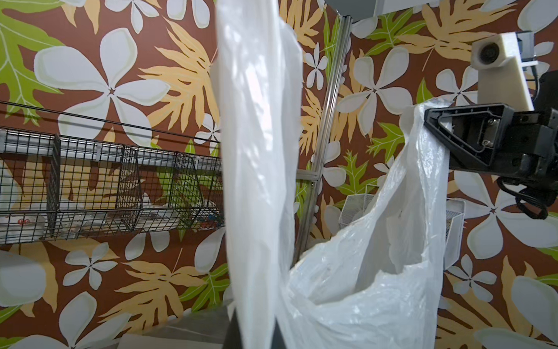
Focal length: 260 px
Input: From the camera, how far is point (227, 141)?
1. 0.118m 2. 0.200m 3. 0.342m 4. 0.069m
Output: 4
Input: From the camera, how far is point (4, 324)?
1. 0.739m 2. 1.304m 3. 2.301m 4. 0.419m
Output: 4
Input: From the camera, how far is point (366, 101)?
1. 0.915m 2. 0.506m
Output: 1
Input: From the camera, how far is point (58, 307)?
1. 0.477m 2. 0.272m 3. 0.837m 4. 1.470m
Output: 1
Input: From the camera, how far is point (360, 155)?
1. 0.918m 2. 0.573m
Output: 1
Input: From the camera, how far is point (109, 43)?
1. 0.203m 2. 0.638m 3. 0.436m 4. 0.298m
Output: 3
